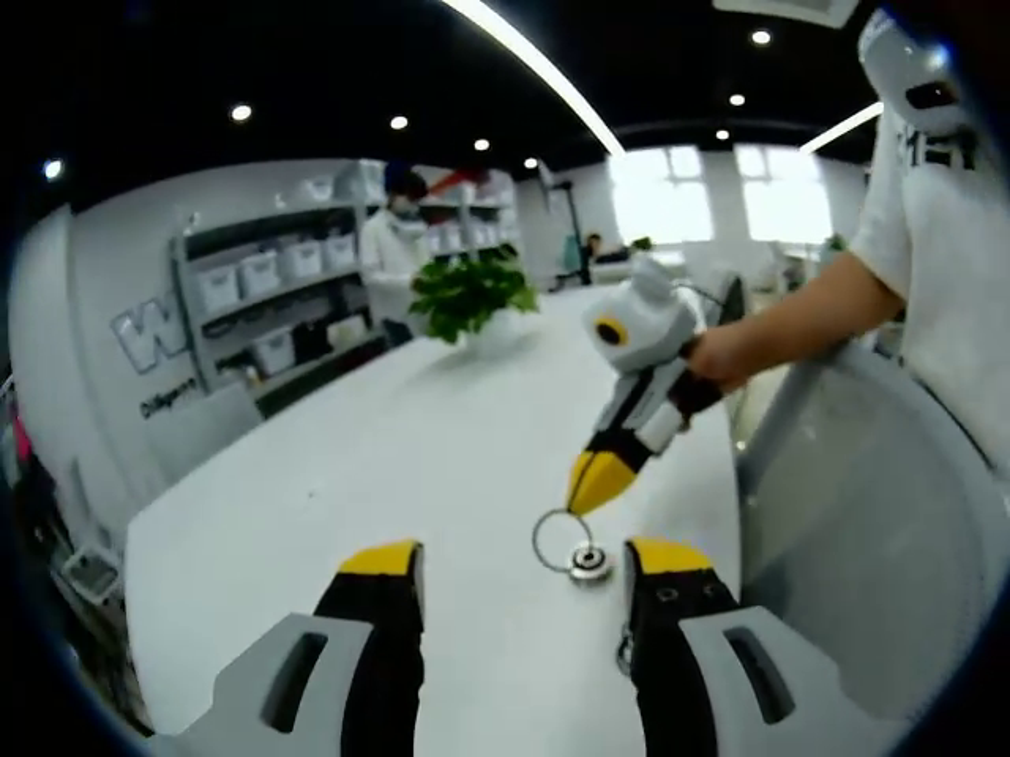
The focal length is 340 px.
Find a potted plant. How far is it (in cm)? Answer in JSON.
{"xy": [467, 298], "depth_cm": 85.5}
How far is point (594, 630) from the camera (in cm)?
21.2
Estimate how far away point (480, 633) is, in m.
0.227
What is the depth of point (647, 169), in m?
3.888
